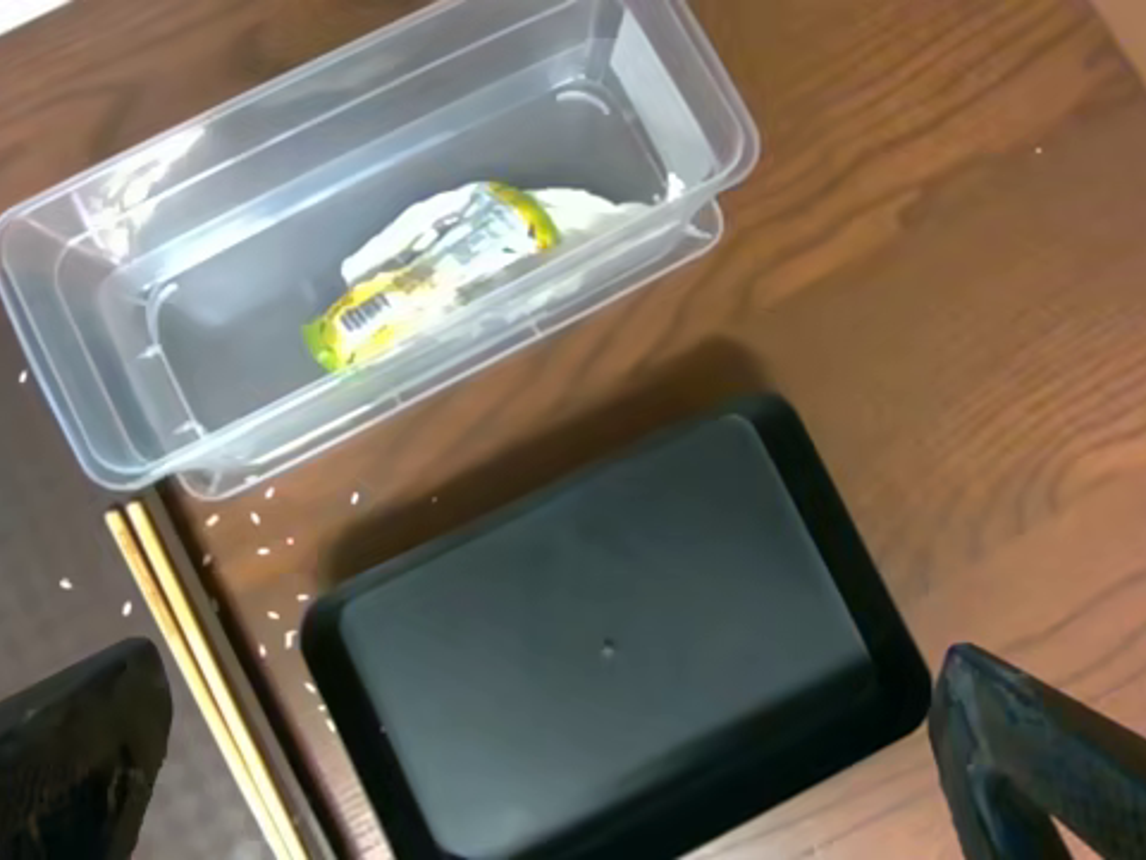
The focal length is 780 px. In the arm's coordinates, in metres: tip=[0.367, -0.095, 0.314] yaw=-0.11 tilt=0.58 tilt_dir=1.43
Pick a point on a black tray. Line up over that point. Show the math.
Black tray: pixel (624, 660)
Where the gripper would land: (529, 583)
Offset right in the image ≈ 0.050 m
Offset up in the image ≈ -0.040 m
Image right, in the arm's axes = (cos(yaw), sin(yaw)) = (cos(-0.11), sin(-0.11)) = (0.994, -0.110)
Image up, in the arm's axes = (-sin(yaw), cos(yaw)) = (0.110, 0.994)
Move = offset right · image right + offset up · image up = 0.050 · (0.994, -0.110) + (-0.040) · (0.110, 0.994) = (0.045, -0.045) m
Target = tip + move = (0.367, -0.095) + (0.045, -0.045) = (0.412, -0.140) m
Length of the move = √(0.045² + (-0.045)²) = 0.064 m
Lined up before the move (within 0.02 m)? 0.064 ≥ 0.02, so no
